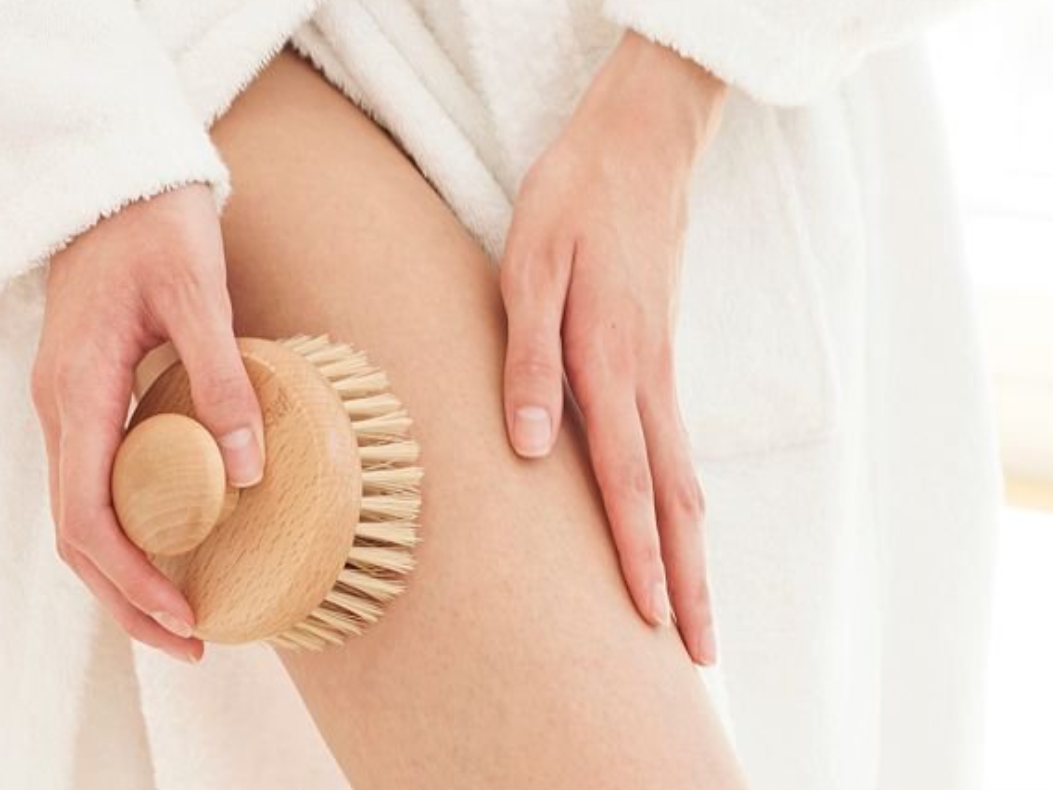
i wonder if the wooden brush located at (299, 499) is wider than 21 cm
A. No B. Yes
A
